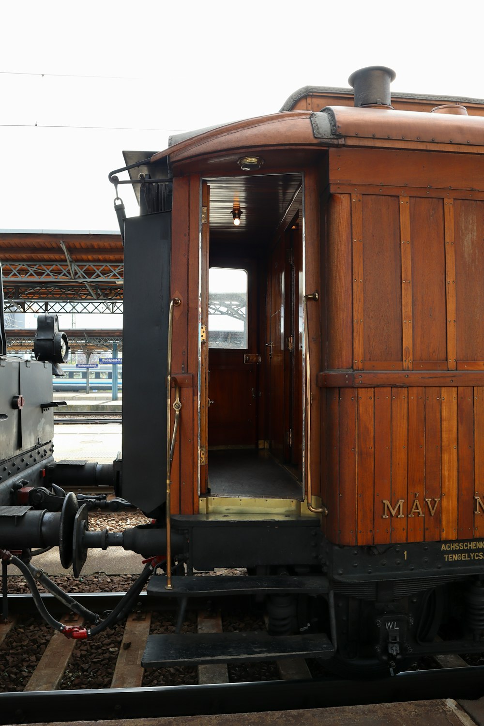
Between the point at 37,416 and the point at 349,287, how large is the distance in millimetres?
3342

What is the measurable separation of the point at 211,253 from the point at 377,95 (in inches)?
111

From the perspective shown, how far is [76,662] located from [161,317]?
261cm

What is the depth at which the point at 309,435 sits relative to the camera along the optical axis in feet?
8.98

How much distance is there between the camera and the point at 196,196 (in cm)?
286

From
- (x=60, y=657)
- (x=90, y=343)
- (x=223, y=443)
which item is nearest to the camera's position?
(x=60, y=657)

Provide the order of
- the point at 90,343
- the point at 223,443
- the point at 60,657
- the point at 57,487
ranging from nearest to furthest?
1. the point at 60,657
2. the point at 57,487
3. the point at 223,443
4. the point at 90,343

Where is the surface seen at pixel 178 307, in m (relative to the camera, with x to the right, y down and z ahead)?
(-0.41, -0.36, 2.83)

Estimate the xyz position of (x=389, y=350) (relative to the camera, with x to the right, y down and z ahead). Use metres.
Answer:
(0.88, -0.07, 2.63)

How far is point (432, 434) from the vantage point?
2631 millimetres

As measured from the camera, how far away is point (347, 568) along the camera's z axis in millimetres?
2562

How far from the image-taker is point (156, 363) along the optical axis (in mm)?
2941

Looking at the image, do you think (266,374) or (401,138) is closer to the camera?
(401,138)

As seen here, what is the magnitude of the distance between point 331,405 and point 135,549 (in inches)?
60.8

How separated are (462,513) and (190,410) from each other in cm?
176

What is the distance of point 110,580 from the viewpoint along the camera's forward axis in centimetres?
444

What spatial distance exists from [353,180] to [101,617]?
12.9ft

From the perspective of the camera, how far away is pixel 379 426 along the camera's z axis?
2574mm

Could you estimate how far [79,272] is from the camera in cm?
1380

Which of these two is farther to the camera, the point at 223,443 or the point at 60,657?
the point at 223,443

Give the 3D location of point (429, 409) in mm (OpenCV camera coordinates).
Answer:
(1112, 277, 2629)

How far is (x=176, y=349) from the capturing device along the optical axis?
9.27 ft

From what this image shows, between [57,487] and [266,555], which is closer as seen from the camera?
[266,555]
